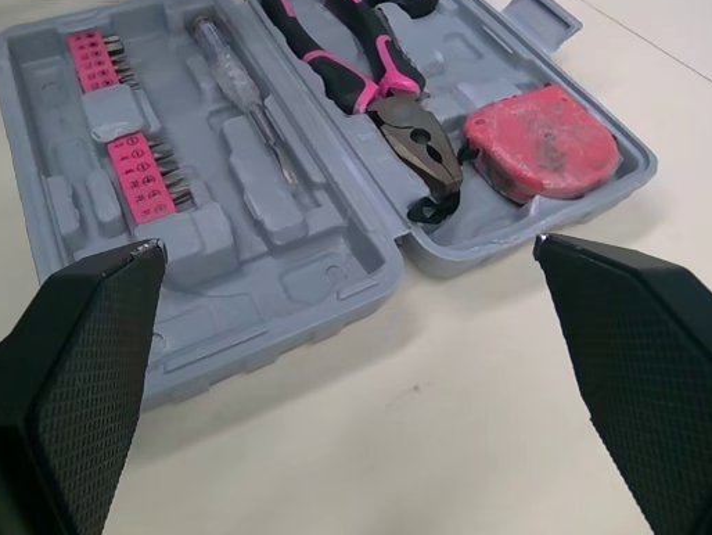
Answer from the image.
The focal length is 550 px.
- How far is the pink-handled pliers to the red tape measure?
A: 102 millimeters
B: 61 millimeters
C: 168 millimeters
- B
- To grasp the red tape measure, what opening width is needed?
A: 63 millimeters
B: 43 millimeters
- A
